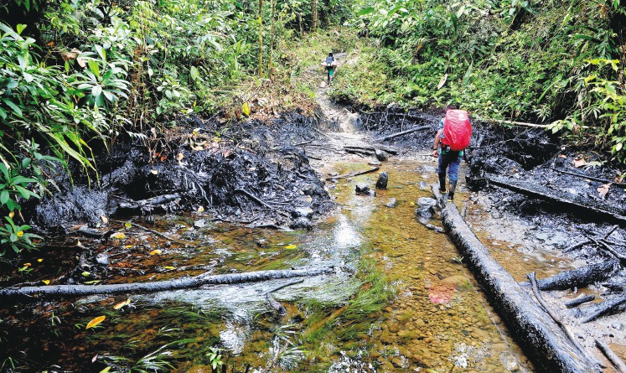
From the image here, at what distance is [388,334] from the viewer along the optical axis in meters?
3.41

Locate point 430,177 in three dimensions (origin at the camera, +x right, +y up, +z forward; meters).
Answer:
(3.25, 0.26, 9.09)

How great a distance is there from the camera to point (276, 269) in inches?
172

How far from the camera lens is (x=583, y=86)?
7479 millimetres

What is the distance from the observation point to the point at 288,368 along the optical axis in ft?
9.55

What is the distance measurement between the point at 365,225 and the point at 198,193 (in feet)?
10.8

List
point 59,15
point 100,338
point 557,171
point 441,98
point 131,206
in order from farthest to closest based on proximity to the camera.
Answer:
1. point 441,98
2. point 557,171
3. point 131,206
4. point 59,15
5. point 100,338

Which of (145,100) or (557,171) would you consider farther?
(557,171)

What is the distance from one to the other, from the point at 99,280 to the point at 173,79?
439cm

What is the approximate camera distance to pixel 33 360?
2.71 m

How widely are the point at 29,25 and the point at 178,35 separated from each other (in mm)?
3054

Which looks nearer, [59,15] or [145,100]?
[59,15]

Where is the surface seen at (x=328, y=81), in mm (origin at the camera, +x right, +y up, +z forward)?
(810, 5670, 17693)

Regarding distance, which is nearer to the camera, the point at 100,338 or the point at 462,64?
the point at 100,338

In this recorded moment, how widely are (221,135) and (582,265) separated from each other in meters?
7.29

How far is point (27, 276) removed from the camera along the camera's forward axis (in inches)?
147

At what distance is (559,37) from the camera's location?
372 inches

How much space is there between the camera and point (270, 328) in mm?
3385

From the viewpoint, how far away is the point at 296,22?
22798 millimetres

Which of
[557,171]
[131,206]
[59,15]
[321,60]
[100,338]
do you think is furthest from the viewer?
[321,60]

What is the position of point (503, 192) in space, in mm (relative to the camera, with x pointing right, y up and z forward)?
(4172, -128, 7199)

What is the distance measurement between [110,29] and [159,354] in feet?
14.3

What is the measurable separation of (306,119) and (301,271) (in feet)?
29.0
